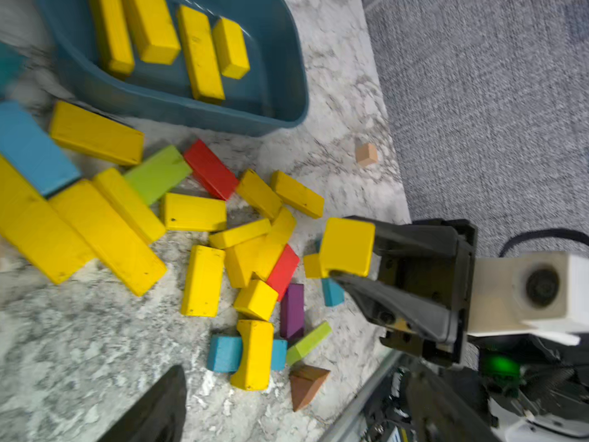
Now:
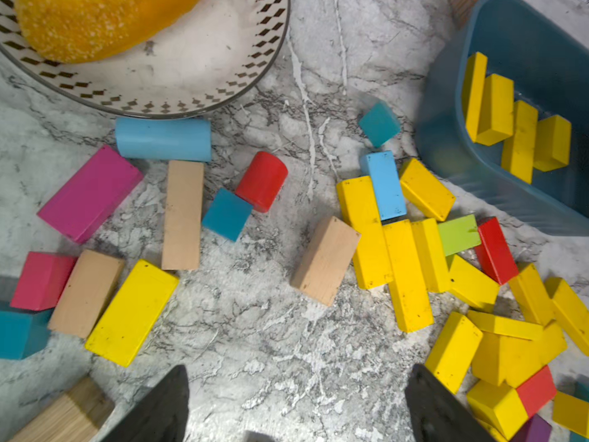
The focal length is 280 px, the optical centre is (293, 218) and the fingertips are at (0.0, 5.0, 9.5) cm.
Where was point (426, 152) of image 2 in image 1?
[77, 89]
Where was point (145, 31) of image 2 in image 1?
out of view
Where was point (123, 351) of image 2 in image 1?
out of view
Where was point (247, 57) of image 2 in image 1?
out of view
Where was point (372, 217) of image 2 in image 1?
[25, 196]
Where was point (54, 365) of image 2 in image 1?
out of view
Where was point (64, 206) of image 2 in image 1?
out of view
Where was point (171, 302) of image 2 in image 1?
out of view
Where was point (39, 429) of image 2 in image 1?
out of view
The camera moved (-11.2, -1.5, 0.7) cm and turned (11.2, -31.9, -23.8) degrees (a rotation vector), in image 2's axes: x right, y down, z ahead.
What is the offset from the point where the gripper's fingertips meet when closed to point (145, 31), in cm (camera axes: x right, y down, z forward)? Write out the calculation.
Match in image 1: out of view, so can't triangulate
Depth ≈ 17.8 cm
Right of the camera ≈ -9.5 cm
Down from the camera ≈ -11.2 cm
From the fingertips = (right, down, depth) − fingertips = (-9.5, -11.2, 17.8) − (0.0, 5.0, 9.5) = (-9.5, -16.2, 8.3) cm
Is that point where the fingertips would close? no
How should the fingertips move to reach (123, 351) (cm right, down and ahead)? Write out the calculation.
Match in image 1: out of view, so can't triangulate
Depth ≈ 18.0 cm
Right of the camera ≈ -11.0 cm
Down from the camera ≈ 8.0 cm
From the fingertips = (right, down, depth) − fingertips = (-11.0, 8.0, 18.0) − (0.0, 5.0, 9.5) = (-11.0, 3.0, 8.5) cm
Is that point where the fingertips would close? no
